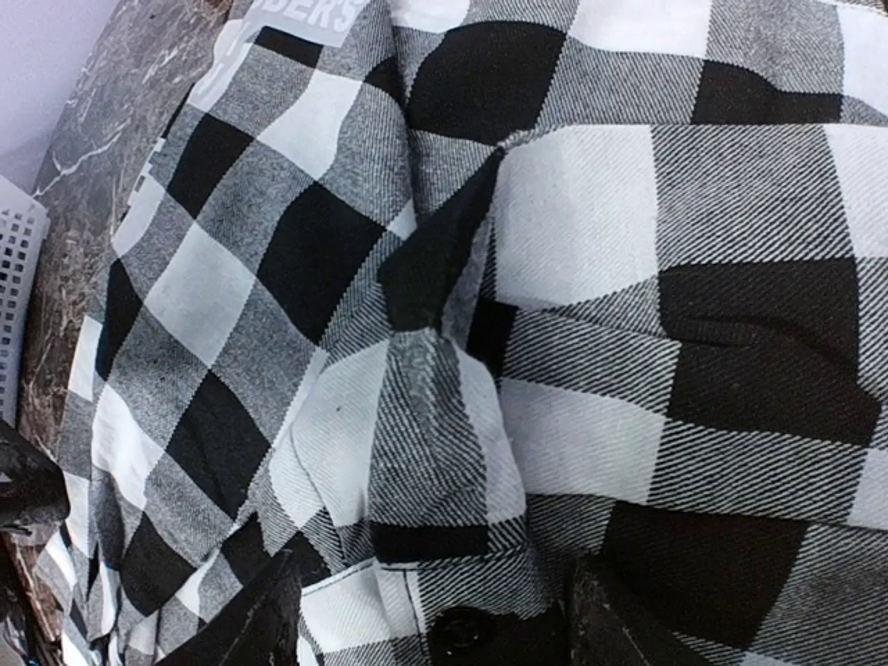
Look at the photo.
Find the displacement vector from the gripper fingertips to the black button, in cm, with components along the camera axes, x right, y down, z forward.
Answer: (0.6, 0.7, -1.2)
